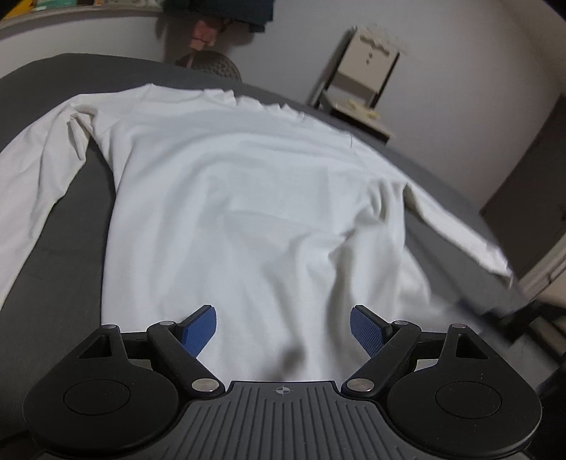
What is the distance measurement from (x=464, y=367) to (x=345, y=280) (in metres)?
0.164

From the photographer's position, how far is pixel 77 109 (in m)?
0.214

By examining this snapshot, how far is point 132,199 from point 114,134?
103 millimetres

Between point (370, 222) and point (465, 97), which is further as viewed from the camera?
point (465, 97)

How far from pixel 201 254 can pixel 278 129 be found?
0.873 ft

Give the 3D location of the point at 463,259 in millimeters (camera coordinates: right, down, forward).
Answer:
(324, 17, 398)

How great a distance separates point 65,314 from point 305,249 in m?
0.194

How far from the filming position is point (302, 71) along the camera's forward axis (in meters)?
1.438

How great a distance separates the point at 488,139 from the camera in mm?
1674

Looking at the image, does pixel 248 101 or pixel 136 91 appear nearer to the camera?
pixel 136 91

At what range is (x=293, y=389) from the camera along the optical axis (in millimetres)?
61

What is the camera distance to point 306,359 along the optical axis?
0.564ft

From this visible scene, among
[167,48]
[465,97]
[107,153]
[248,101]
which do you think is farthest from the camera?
[465,97]

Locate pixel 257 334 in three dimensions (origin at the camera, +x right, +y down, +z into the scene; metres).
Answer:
(-0.016, 0.056, 0.171)

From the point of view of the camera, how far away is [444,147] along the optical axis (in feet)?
5.799

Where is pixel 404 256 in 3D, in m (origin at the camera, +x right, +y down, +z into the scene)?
(0.144, 0.007, 0.293)

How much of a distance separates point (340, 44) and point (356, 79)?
26.8 centimetres

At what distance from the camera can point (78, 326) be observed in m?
0.123

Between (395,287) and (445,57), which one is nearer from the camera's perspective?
(395,287)

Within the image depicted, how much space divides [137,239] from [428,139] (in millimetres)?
2175

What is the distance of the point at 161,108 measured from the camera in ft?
0.925

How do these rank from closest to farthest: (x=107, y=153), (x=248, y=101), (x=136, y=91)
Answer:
(x=107, y=153)
(x=136, y=91)
(x=248, y=101)

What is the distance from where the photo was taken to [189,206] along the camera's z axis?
21.1 centimetres
